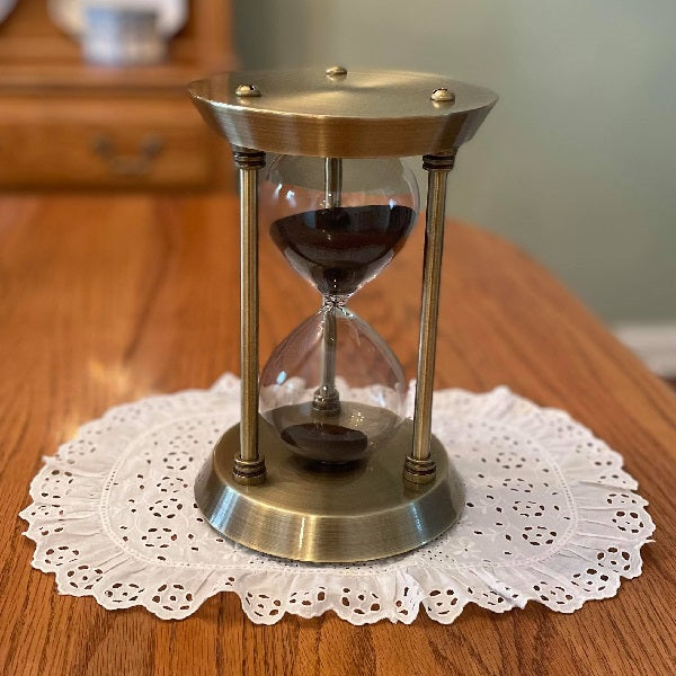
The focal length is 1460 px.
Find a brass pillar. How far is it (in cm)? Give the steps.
Pixel: (248, 319)
Opposite edges: (248, 150), (248, 483)
Span in pixels = 483 - 150 = 333 px
Real span: about 14.0 cm
Depth = focal length * real span / span in pixels = 1460 * 14.0 / 333 = 61.4 cm
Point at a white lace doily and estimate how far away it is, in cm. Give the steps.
Pixel: (485, 560)
Opposite edges: (20, 515), (651, 524)
Span in pixels = sqrt((651 - 20)^2 + (524 - 515)^2) = 631 px
Real span: about 27.2 cm
Depth = focal length * real span / span in pixels = 1460 * 27.2 / 631 = 62.9 cm
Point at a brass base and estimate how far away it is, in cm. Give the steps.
Pixel: (328, 500)
Opposite edges: (195, 496), (461, 505)
Span in pixels = sqrt((461 - 195)^2 + (505 - 496)^2) = 266 px
Real span: about 11.2 cm
Depth = focal length * real span / span in pixels = 1460 * 11.2 / 266 = 61.5 cm
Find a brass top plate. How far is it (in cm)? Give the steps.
Pixel: (341, 112)
Opposite edges: (197, 107), (483, 116)
Span in pixels = sqrt((483 - 197)^2 + (116 - 107)^2) = 286 px
Real span: about 11.1 cm
Depth = focal length * real span / span in pixels = 1460 * 11.1 / 286 = 56.7 cm
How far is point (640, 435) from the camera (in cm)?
72.1
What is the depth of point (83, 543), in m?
0.612
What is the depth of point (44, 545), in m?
0.609
